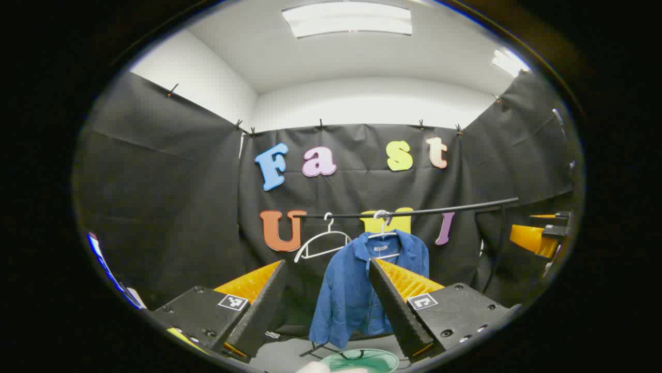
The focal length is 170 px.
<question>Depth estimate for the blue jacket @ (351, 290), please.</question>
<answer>About 461 mm</answer>
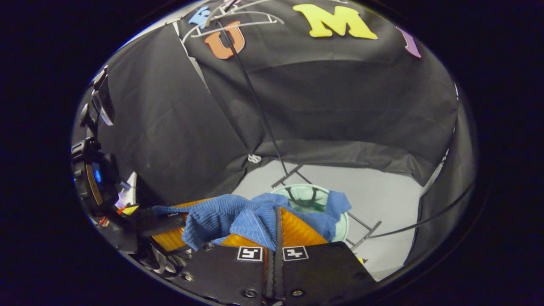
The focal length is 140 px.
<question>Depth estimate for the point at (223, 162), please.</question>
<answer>About 1166 mm</answer>
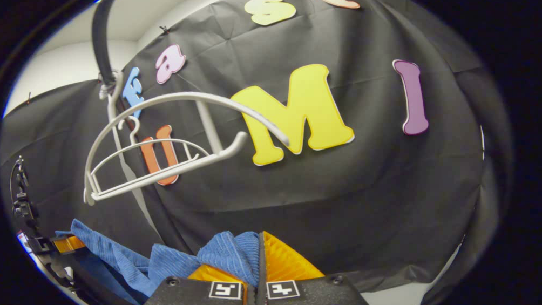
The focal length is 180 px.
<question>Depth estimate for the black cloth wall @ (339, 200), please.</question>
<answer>About 555 mm</answer>
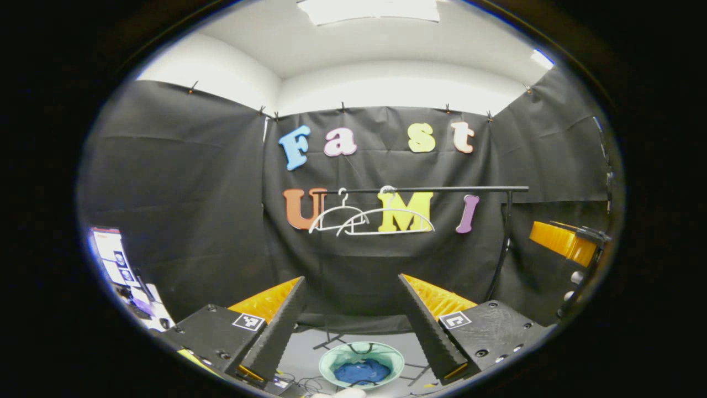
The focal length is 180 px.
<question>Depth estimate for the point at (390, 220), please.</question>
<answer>About 1013 mm</answer>
